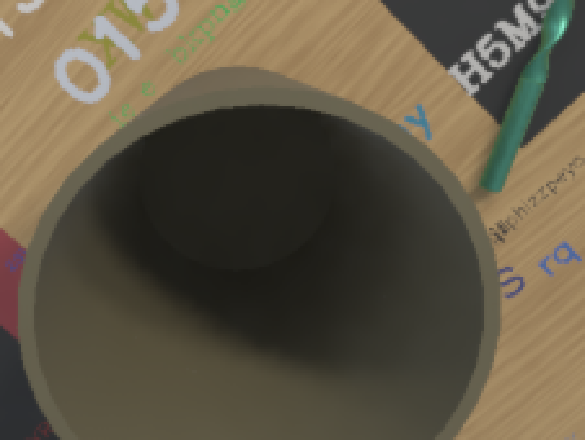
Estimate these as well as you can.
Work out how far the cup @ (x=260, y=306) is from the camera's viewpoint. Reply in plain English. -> Roughly 27.3 cm.
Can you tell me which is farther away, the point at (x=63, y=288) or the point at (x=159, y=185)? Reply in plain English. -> That would be the point at (x=159, y=185).
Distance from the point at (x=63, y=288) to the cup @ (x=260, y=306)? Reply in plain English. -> 8.2 cm or so.
